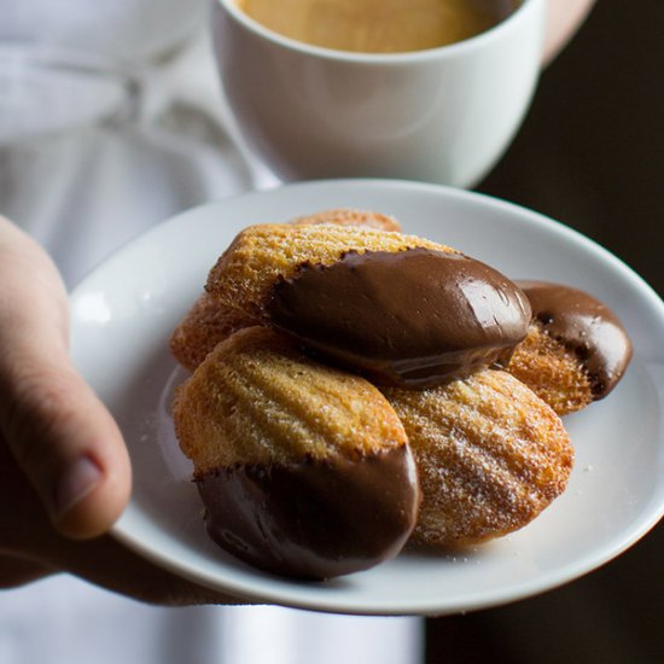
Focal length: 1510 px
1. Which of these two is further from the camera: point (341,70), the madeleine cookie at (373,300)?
point (341,70)
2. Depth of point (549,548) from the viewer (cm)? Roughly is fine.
34 centimetres
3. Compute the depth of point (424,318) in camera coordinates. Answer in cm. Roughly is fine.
33 centimetres
